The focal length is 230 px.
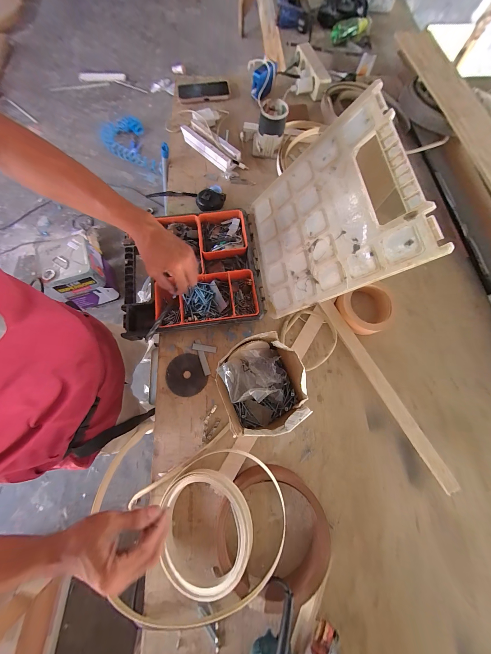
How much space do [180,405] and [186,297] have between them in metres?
0.232

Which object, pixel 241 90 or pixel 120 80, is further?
pixel 120 80

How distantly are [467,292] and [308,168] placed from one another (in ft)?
1.567

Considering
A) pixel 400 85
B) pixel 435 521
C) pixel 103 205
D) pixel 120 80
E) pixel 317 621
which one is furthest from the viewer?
pixel 120 80

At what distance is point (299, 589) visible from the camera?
39.6 cm

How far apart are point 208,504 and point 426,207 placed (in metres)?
0.587

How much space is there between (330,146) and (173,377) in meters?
0.530

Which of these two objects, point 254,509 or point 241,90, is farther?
point 241,90

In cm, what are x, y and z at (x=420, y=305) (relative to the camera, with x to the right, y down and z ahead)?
(40.1, -5.2, 55.7)

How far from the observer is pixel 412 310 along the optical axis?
0.556 meters

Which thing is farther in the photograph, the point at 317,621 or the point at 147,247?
the point at 317,621

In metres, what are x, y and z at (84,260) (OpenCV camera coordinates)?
(-0.773, -0.323, 1.060)

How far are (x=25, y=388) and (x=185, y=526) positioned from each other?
358mm

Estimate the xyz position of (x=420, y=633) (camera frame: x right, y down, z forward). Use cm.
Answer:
(28.2, 49.4, 41.9)

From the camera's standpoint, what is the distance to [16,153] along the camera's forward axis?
0.291 meters

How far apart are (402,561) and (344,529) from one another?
10.5 centimetres

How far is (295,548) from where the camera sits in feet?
1.418

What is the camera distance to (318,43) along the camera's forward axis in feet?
2.469

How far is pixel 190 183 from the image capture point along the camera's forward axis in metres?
0.635

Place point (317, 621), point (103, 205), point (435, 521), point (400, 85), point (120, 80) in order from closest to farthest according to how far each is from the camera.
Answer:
point (103, 205) → point (317, 621) → point (435, 521) → point (400, 85) → point (120, 80)

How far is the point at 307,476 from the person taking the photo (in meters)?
0.467

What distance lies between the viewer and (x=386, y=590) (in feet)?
1.419

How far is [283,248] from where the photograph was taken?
48.8 centimetres
